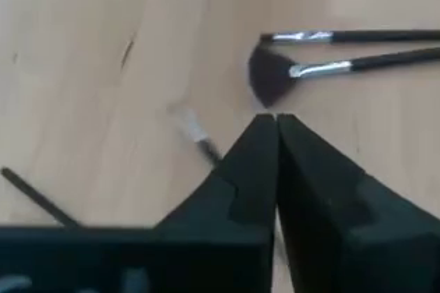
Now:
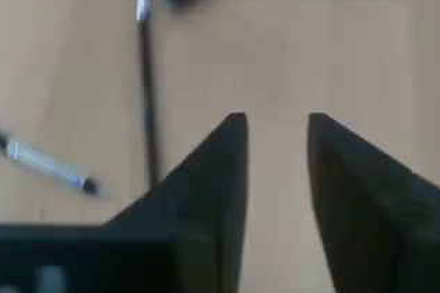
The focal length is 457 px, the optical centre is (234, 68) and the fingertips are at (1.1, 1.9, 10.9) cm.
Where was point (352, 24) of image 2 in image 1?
[422, 105]
